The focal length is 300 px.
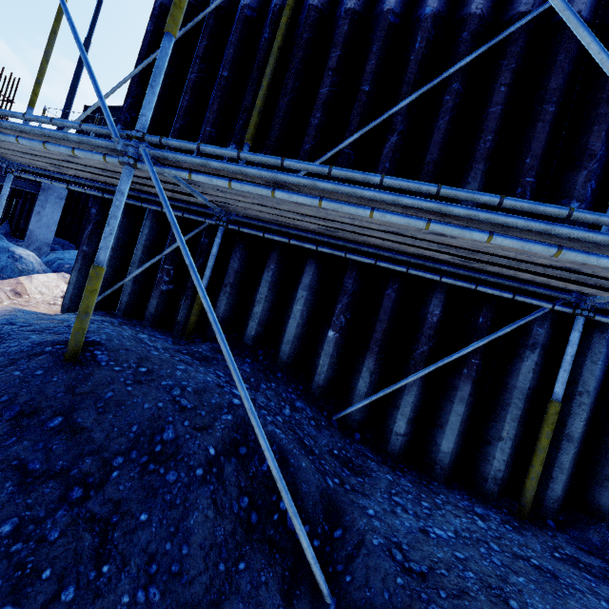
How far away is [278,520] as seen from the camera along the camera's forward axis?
2.07 m

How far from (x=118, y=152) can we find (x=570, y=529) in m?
5.41

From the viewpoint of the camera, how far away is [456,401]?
127 inches

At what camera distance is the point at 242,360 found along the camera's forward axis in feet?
11.7

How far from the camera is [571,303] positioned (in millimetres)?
2961

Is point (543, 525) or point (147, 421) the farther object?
point (543, 525)

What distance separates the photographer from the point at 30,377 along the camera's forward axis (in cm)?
225

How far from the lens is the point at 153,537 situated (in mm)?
1705

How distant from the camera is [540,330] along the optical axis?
308 centimetres

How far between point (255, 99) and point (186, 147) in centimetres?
238

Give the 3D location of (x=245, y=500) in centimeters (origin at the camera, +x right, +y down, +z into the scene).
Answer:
(-41, 135, 209)

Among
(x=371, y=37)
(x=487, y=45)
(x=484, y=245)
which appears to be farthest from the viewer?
(x=371, y=37)

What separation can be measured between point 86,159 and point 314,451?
3.95m

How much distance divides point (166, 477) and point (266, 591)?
0.88 metres

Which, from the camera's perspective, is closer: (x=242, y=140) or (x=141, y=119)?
(x=141, y=119)

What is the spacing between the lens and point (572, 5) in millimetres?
3252

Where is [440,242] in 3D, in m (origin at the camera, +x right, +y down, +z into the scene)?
(1.17, -0.54, 2.63)

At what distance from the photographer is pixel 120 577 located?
1521 mm

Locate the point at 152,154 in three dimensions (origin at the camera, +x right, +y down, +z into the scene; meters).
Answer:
(-1.20, -1.19, 2.41)

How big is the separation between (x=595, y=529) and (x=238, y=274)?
4.47m

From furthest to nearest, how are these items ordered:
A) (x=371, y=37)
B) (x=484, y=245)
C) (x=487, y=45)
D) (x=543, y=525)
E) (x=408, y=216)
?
(x=371, y=37) → (x=487, y=45) → (x=543, y=525) → (x=484, y=245) → (x=408, y=216)

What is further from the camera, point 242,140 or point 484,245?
point 242,140

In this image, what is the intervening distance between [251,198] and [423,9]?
10.7 ft
